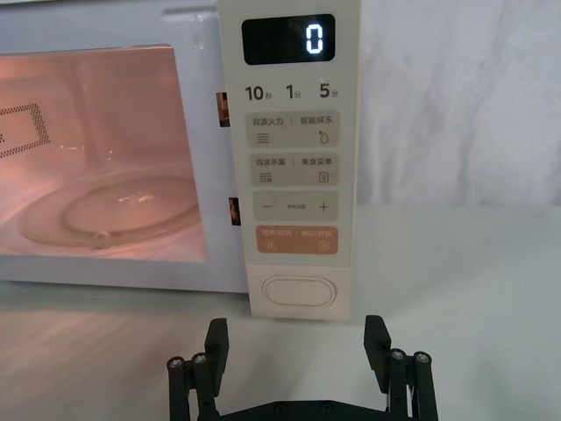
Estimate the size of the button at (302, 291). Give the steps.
Real size ≈ 5.7 cm
Edge pixels: (262, 290), (336, 292)
Size in pixels = √((336 − 262)² + (292 − 290)²) = 74 px
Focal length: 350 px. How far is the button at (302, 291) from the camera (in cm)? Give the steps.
Depth = focal length × real size ÷ size in pixels = 350 × 5.7 ÷ 74 = 27.0 cm
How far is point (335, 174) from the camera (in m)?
0.223
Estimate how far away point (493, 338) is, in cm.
26.8
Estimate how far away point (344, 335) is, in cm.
27.9
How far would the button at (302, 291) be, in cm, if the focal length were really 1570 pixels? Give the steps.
Depth = focal length × real size ÷ size in pixels = 1570 × 5.7 ÷ 74 = 120.9 cm
